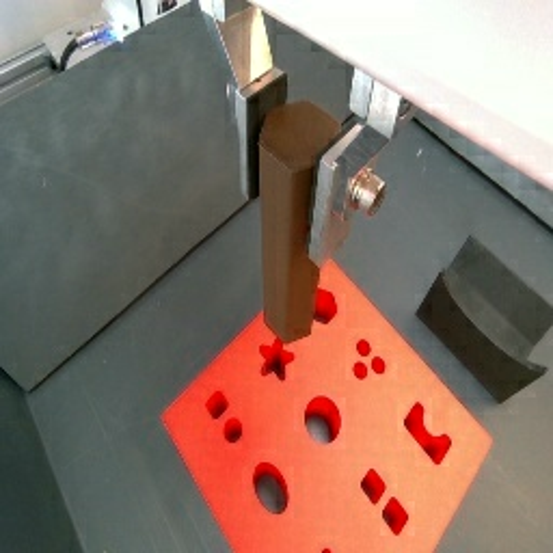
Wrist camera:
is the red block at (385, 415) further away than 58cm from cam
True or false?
False.

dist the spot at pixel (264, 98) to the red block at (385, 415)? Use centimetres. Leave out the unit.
27.7

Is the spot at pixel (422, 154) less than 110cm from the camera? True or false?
True.

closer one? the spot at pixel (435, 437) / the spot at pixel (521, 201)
spot at pixel (435, 437)

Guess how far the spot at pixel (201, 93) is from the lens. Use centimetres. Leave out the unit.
43.3

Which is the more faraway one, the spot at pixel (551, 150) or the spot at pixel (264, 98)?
spot at pixel (264, 98)

